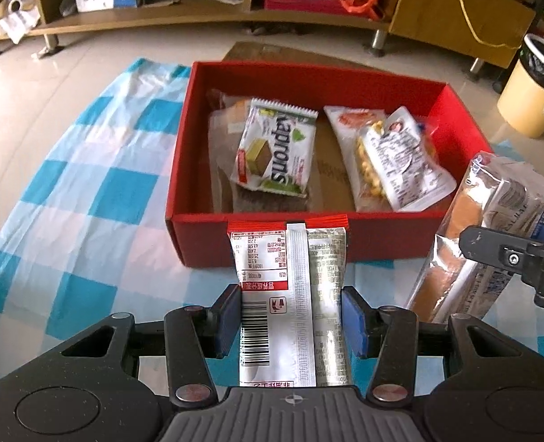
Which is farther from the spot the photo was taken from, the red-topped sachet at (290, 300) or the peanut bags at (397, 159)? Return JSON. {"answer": "peanut bags"}
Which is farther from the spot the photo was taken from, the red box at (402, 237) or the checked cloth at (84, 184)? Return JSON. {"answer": "checked cloth"}
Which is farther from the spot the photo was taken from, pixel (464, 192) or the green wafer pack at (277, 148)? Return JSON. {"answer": "green wafer pack at (277, 148)"}
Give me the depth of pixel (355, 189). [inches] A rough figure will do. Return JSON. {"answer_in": 12}
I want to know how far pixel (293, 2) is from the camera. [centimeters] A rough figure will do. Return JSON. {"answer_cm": 77}
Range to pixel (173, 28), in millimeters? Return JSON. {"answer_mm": 948}
